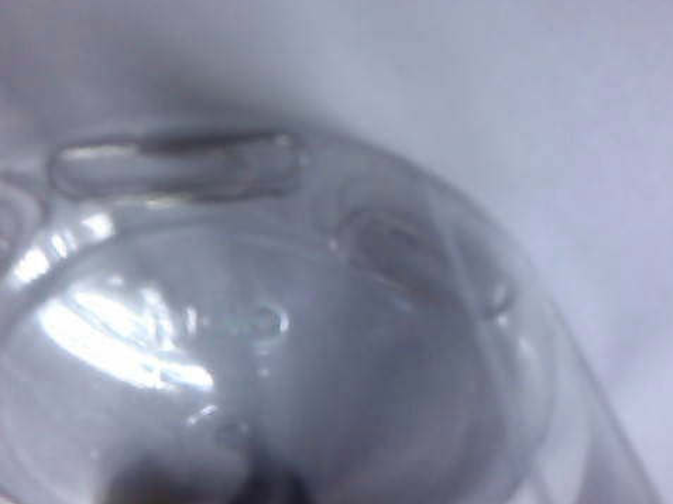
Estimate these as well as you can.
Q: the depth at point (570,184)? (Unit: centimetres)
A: about 7 centimetres
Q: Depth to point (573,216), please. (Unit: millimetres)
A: about 70 millimetres
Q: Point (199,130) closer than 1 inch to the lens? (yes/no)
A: no
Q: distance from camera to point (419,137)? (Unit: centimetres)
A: about 6 centimetres
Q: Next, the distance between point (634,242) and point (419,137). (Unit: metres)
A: about 0.03 metres
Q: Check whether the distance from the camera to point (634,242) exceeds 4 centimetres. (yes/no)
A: yes
